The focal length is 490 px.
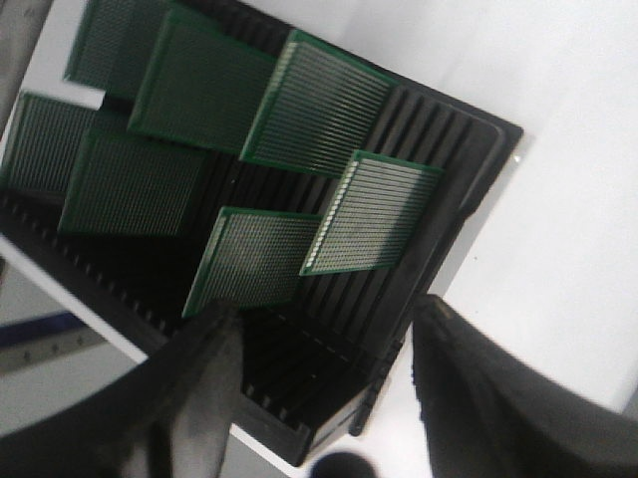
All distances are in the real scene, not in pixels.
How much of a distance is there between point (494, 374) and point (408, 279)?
190mm

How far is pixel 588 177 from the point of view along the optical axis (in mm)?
256

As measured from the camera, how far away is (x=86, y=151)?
0.27 metres

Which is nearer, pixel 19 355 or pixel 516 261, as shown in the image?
pixel 516 261

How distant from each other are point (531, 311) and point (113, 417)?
24.5cm

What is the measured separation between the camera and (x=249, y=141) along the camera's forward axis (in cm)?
22.1

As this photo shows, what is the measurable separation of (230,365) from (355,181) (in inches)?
4.50

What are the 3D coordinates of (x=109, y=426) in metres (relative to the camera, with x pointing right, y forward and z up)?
(-0.029, 0.067, -0.028)

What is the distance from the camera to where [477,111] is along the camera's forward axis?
0.909 ft

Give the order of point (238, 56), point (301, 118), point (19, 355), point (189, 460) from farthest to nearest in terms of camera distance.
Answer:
1. point (19, 355)
2. point (238, 56)
3. point (301, 118)
4. point (189, 460)

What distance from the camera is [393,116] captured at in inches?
10.39

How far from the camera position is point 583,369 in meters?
0.26

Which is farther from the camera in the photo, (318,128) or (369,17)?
(369,17)

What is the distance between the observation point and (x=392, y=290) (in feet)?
0.90

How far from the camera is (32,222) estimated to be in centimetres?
28.1

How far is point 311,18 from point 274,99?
5.05 inches

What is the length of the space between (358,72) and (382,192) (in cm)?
6.4

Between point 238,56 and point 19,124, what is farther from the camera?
point 19,124

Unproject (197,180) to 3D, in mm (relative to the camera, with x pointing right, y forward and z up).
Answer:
(-80, 321, 24)

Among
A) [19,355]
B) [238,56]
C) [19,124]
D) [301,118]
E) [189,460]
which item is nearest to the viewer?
[189,460]

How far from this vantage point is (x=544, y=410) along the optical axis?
0.07 metres

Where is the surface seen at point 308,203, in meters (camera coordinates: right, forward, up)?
(-0.007, 0.289, 0.008)

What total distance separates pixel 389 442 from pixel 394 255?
0.12m
